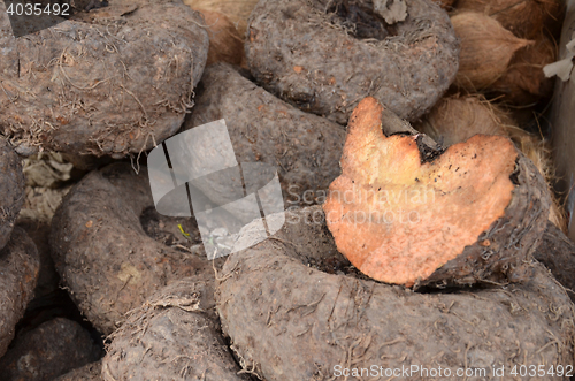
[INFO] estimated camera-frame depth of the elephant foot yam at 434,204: 72.1 cm
